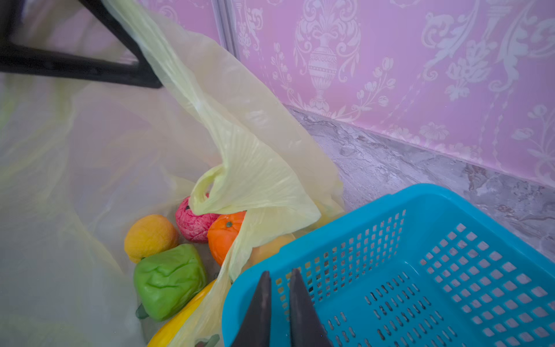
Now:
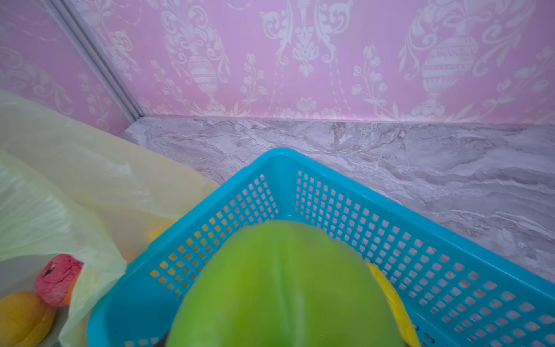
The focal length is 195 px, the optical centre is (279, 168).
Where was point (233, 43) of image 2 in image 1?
[374, 42]
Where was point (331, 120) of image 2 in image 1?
[461, 159]
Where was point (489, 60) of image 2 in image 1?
out of view
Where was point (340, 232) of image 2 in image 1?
[498, 326]
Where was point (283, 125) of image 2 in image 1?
[397, 146]
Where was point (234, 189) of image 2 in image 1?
[376, 218]
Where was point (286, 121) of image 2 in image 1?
[402, 143]
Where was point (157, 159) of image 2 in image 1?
[308, 157]
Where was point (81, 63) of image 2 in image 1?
[214, 33]
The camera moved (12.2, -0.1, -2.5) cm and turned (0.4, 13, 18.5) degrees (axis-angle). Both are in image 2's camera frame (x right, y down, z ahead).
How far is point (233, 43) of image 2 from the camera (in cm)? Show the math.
Same point in image 1: (374, 42)
Lens distortion: small, but non-square pixels can throw off triangulation
Depth ≈ 45.4 cm
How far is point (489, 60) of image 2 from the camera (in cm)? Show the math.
Same point in image 1: out of view, so can't triangulate
Depth ≈ 35.7 cm
